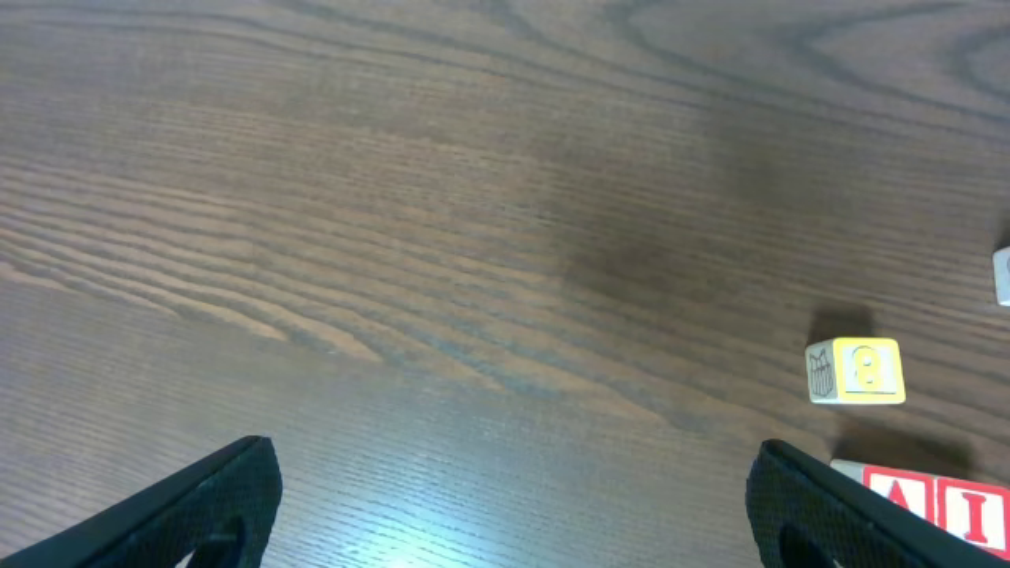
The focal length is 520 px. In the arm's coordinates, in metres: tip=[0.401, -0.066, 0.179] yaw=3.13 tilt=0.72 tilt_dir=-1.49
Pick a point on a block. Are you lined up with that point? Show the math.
Block: pixel (854, 363)
Spot straight below the gripper: (533, 439)
Offset right in the image: about 0.153 m
Offset up in the image: about 0.036 m
Image right, in the arm's axes = (cos(yaw), sin(yaw)) = (cos(3.13), sin(3.13)) = (-1.000, 0.012)
Image up, in the arm's axes = (-sin(yaw), cos(yaw)) = (-0.012, -1.000)
Move = offset right * image right + offset up * image up = 0.153 * (-1.000, 0.012) + 0.036 * (-0.012, -1.000) = (-0.153, -0.034) m
Goal = tip + move = (0.401, -0.066) + (-0.153, -0.034) = (0.248, -0.100) m
Length of the move = sqrt((-0.153)^2 + (-0.034)^2) = 0.157 m
Lined up (within 0.02 m)? 0.157 >= 0.02, so no
